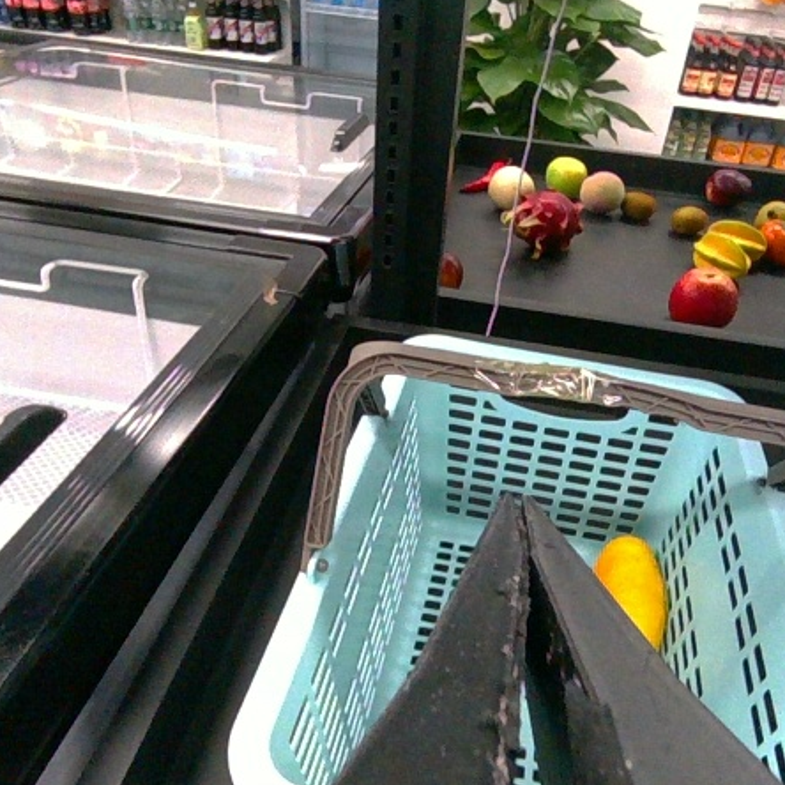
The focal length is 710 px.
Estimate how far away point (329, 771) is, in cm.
42.9
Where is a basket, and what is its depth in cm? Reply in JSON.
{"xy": [260, 690], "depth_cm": 34.3}
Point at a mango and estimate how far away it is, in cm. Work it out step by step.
Location: (635, 589)
Endpoints: (608, 541), (667, 620)
Size in the image = √((667 − 608)² + (620 − 541)²) = 99 px
Physical size ≈ 8.5 cm
Depth = focal length × physical size / size in the image = 710 × 8.5 / 99 = 61.0 cm
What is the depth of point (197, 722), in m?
0.524
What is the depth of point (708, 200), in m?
1.538
